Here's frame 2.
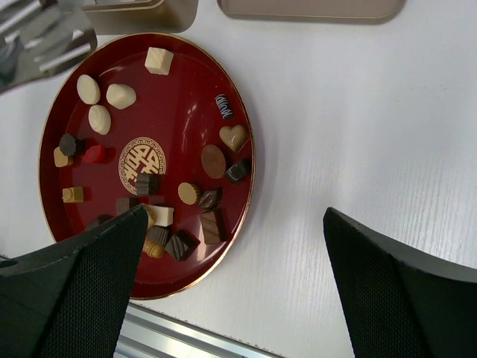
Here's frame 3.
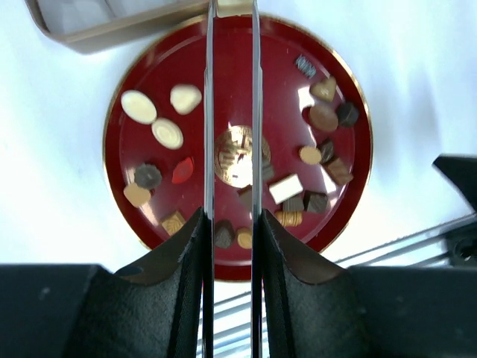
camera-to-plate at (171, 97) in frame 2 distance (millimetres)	337
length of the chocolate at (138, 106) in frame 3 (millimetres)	41
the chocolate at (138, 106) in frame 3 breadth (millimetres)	29
